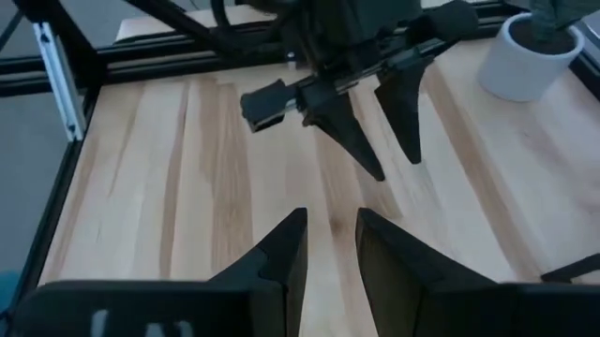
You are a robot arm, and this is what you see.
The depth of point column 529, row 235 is 33 cm.
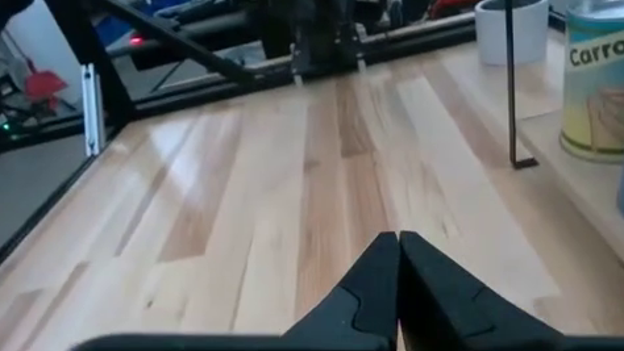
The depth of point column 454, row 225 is 33 cm.
